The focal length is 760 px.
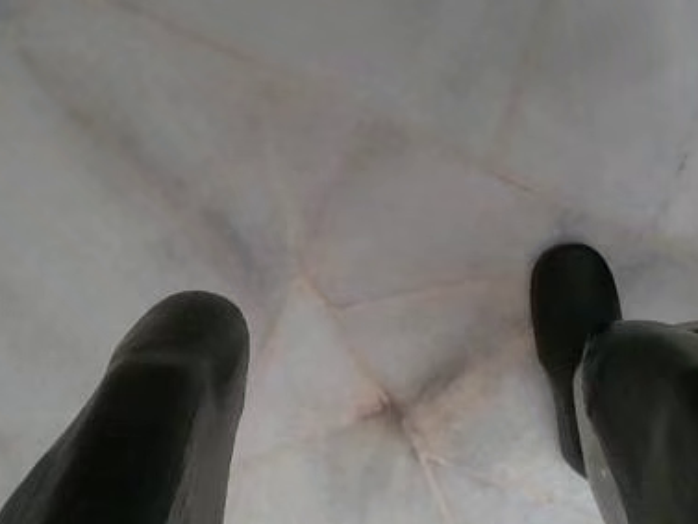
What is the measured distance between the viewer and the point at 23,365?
0.656 m

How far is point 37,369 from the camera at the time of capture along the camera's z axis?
2.150 feet

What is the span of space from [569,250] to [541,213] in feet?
0.123

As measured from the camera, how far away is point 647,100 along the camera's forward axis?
0.601m

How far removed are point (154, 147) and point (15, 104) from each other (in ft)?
0.402

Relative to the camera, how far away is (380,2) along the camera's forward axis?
0.585m

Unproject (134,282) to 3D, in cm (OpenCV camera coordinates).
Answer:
(-18.3, 1.7, 63.9)

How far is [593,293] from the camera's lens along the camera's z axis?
0.587m

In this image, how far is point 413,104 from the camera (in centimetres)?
60.7

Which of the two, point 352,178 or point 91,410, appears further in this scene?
point 352,178

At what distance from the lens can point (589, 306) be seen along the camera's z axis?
0.584m

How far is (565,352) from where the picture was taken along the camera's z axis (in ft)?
1.939

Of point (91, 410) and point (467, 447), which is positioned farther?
point (467, 447)

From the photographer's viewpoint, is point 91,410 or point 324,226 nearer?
point 91,410

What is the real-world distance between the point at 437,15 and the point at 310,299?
0.252 m

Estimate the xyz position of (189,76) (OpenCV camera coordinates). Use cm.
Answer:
(-12.7, -14.8, 59.7)

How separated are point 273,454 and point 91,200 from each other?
0.262m

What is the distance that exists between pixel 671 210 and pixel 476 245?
0.523 ft

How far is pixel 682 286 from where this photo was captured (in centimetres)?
60.7

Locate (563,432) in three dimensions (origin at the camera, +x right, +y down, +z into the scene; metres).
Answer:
(0.178, 0.141, 0.619)

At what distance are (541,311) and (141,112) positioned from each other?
36.1 centimetres
